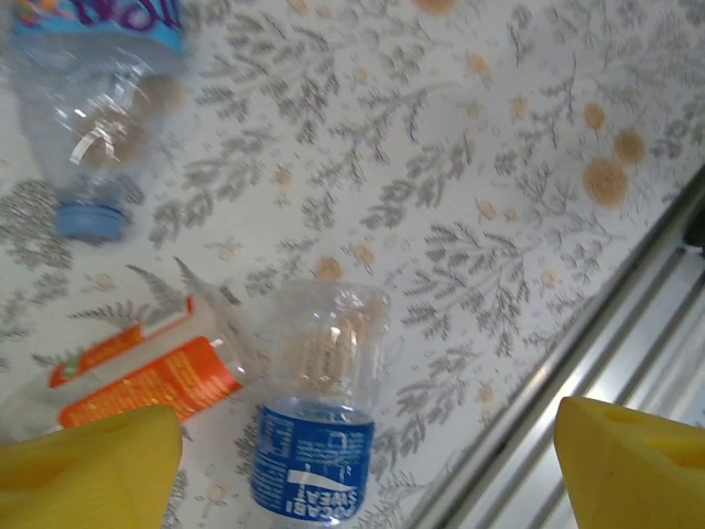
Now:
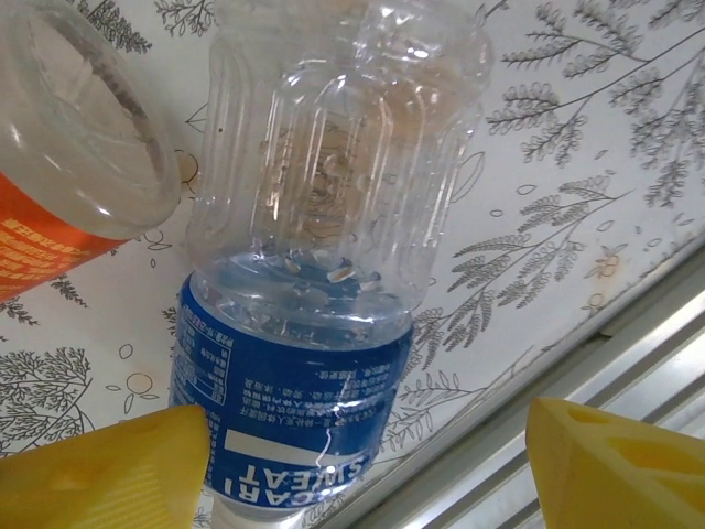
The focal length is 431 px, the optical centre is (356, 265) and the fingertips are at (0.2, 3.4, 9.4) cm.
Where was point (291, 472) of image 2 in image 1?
[321, 492]
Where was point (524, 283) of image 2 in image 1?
[440, 408]
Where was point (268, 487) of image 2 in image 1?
[309, 503]
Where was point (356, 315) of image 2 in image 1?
[345, 406]
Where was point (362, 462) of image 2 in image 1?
[356, 496]
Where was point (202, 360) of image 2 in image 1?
[277, 436]
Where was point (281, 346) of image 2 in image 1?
[314, 422]
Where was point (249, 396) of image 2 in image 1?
[300, 449]
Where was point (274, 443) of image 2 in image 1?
[313, 474]
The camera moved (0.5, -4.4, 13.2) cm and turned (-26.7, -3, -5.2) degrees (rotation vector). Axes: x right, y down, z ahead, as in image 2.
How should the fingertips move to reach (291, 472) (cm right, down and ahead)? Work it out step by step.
In image 1: (321, 492)
Lens distortion: small
Corrected for the turn = (321, 492) rotated by (26.7, 3, 5.2) degrees = (337, 270)
Disparity in y = 270 - 472 = -202 px
Pixels from centre = 270 - 265 = 5 px
Depth = (focal length · move down - pixels from centre · move ahead) / disparity = (431 · (-4.4) - 5 · 13.2) / (-202) = (-1896.4 - 66) / (-202) = -1962.4 / (-202) = 9.7 cm
Right of the camera = (x - centre x) · depth / focal length = (291 - 356) · 9.7 / 431 = -1.5 cm
Down from the camera = (y - centre y) · depth / focal length = (472 - 265) · 9.7 / 431 = 4.7 cm
Offset = (right, down, depth) - fingertips = (-1.5, 4.7, 9.7) - (0.2, 3.4, 9.4) = (-1.7, 1.3, 0.3) cm
Would the fingertips close on that exact spot? maybe
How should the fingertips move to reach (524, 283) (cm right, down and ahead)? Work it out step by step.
In image 1: (440, 408)
Lens distortion: small
Corrected for the turn = (440, 408) rotated by (26.7, 3, 5.2) degrees = (456, 210)
Disparity in y = 210 - 283 = -73 px
Pixels from centre = 210 - 265 = -55 px
Depth = (focal length · move down - pixels from centre · move ahead) / disparity = (431 · (-4.4) - (-55) · 13.2) / (-73) = (-1896.4 - (-726)) / (-73) = -1170.4 / (-73) = 16.0 cm
Right of the camera = (x - centre x) · depth / focal length = (524 - 356) · 16.0 / 431 = 6.2 cm
Down from the camera = (y - centre y) · depth / focal length = (283 - 265) · 16.0 / 431 = 0.7 cm
Offset = (right, down, depth) - fingertips = (6.2, 0.7, 16.0) - (0.2, 3.4, 9.4) = (6.0, -2.7, 6.6) cm
Would the fingertips close on that exact spot? no
